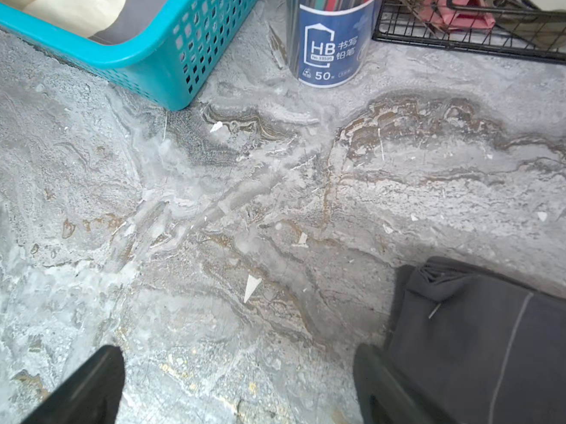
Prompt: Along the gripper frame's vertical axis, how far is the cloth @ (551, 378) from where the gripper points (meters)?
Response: It's 0.059 meters down.

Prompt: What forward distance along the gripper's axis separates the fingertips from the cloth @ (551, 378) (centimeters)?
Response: Approximately 3.4 centimeters.

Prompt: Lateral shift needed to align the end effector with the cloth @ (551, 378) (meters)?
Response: Roughly 0.159 meters right for the cloth @ (551, 378).

